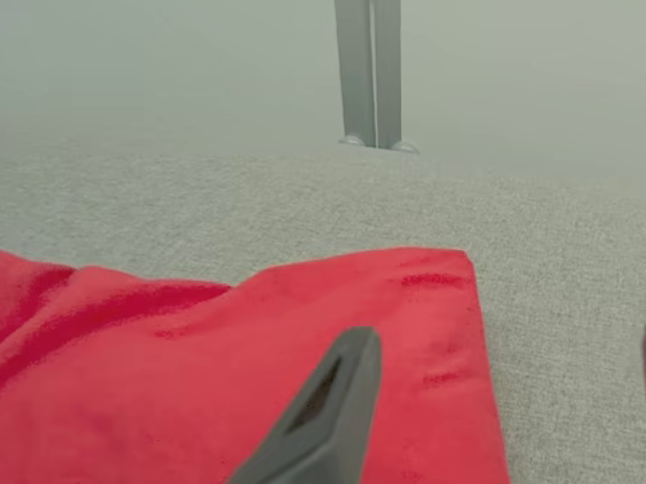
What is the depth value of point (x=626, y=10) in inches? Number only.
26
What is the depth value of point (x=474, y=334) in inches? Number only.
9
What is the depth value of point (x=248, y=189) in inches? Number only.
17
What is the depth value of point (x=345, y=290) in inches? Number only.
10
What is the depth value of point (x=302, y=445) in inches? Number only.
3
